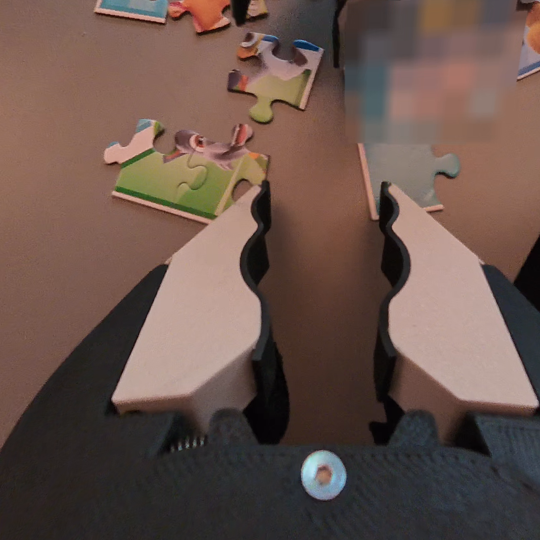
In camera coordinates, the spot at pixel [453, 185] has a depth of 5.9 in.
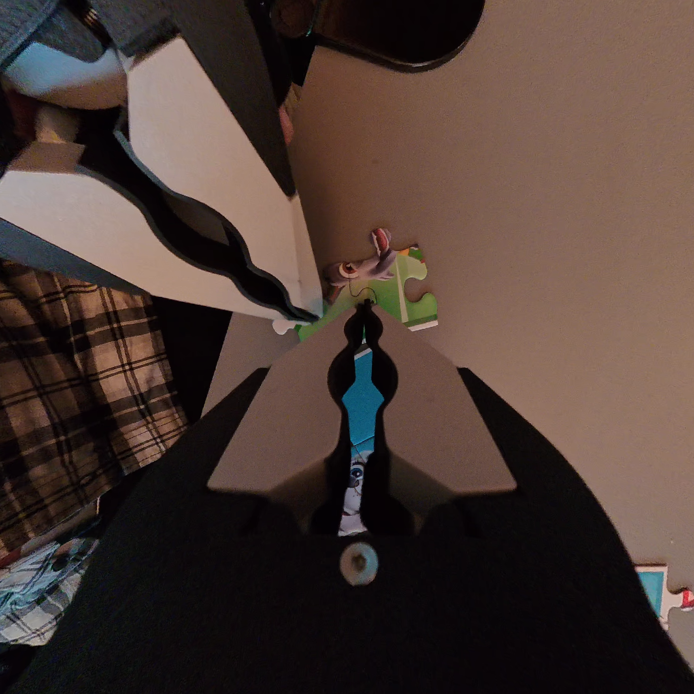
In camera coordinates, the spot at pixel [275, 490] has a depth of 2.6 in.
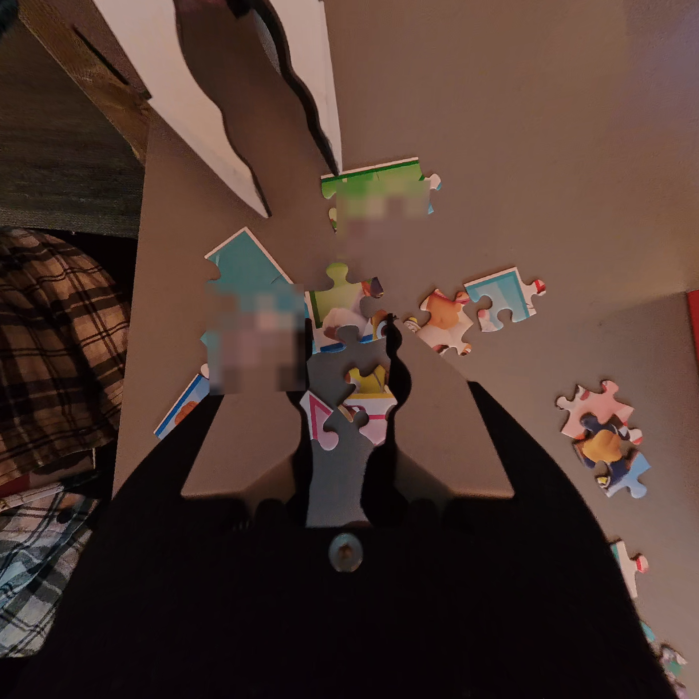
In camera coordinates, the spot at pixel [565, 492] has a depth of 2.5 in.
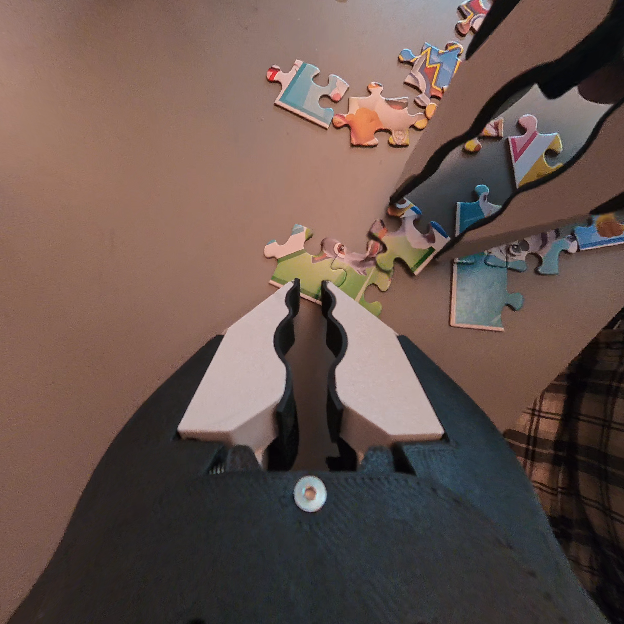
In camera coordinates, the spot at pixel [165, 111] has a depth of 6.3 in.
